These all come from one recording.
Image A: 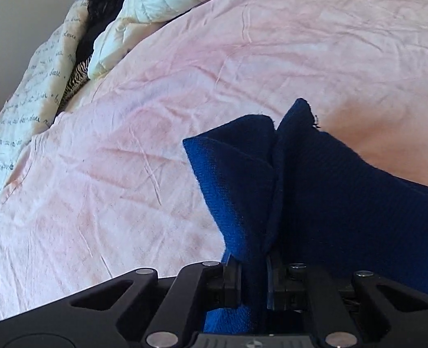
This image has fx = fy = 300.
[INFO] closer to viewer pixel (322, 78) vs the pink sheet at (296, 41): pixel (322, 78)
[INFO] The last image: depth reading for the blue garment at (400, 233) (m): 0.143
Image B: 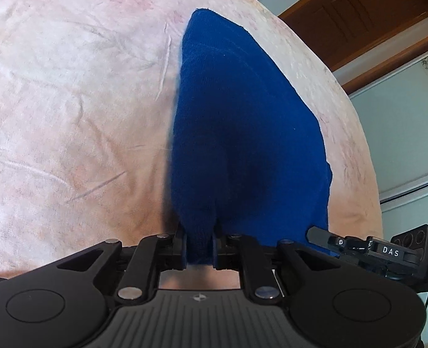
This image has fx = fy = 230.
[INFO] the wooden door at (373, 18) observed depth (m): 1.554
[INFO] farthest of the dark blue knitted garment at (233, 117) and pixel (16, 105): dark blue knitted garment at (233, 117)
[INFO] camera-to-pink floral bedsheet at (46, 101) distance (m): 0.114
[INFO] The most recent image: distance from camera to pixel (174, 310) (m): 0.053
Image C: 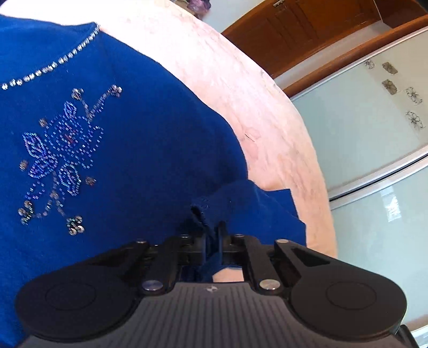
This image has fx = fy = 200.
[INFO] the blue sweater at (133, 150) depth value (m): 0.157
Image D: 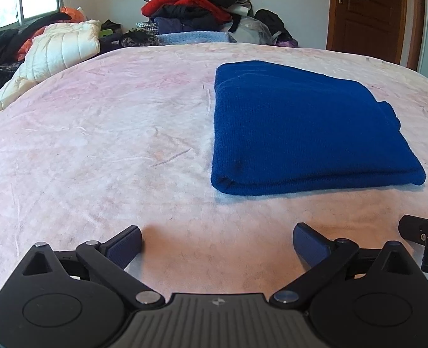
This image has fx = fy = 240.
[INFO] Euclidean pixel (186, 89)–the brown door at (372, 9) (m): 2.508
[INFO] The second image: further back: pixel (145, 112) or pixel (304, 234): pixel (304, 234)
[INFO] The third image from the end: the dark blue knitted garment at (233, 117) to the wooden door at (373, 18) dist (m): 2.631
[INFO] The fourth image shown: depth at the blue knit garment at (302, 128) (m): 0.188
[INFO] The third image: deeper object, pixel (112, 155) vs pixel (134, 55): pixel (134, 55)
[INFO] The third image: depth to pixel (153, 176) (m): 0.167
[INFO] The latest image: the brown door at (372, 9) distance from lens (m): 1.517
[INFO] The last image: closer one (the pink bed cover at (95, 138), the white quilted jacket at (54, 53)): pink bed cover
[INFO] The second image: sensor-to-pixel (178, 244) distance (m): 0.104
